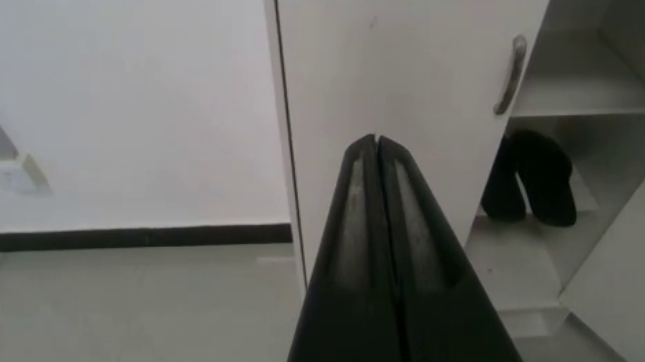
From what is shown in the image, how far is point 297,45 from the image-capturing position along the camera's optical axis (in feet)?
1.23

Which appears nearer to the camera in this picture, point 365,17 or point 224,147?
point 365,17

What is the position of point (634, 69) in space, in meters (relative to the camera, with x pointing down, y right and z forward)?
(-0.153, 0.425, 0.591)

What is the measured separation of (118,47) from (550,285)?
32.97 inches

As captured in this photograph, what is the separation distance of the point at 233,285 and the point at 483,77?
2.387 feet

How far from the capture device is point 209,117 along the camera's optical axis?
0.78 meters

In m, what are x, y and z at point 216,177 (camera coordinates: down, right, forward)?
(-0.008, -0.208, 0.889)

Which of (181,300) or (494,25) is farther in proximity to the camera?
(181,300)

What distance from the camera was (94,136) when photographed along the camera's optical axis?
80.6cm

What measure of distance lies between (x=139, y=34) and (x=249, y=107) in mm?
197

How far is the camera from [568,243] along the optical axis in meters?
0.78

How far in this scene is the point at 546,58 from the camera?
610 millimetres

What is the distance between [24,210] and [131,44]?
19.83 inches

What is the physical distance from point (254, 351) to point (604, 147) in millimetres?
714

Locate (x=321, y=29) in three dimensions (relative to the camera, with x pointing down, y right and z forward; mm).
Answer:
(-124, -1, 366)

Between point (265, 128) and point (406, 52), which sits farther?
point (265, 128)

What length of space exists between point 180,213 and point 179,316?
210 mm

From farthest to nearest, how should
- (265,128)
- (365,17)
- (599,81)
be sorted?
(265,128) > (599,81) > (365,17)

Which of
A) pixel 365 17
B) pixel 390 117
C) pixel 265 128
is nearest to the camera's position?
pixel 365 17

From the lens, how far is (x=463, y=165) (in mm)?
507

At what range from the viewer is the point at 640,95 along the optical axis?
21.95 inches

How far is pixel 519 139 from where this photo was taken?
2.497ft

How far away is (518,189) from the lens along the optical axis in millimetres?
695
